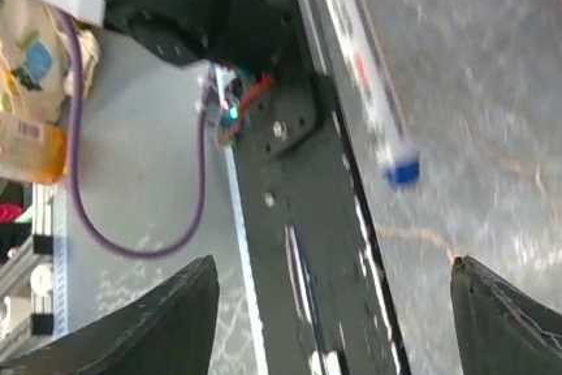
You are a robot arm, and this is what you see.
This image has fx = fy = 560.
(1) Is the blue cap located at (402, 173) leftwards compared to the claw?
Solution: No
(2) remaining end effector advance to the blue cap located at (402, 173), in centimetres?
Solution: 2.7 centimetres
